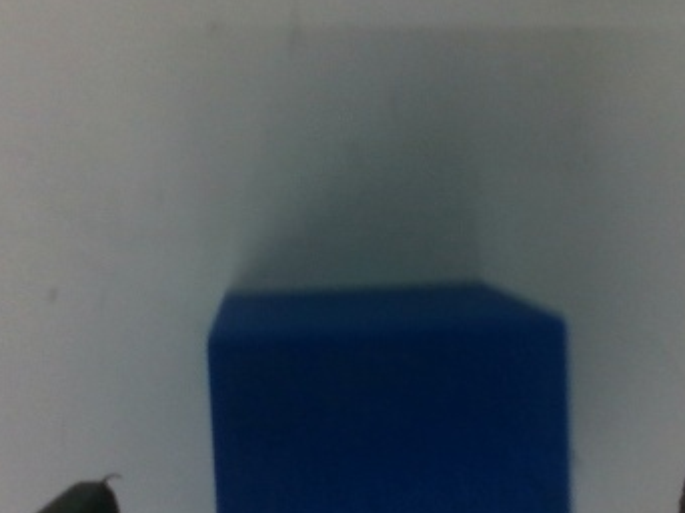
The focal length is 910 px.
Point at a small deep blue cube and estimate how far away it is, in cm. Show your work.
Pixel: (391, 387)
Endpoints: (216, 483), (567, 472)
Size in pixels = √((567 − 216)² + (483 − 472)²) = 351 px
True size ≈ 5.6 cm
Depth = focal length × true size ÷ size in pixels = 910 × 5.6 ÷ 351 = 14.5 cm
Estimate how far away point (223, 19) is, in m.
0.162
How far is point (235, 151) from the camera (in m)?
0.165
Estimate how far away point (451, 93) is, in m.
0.169
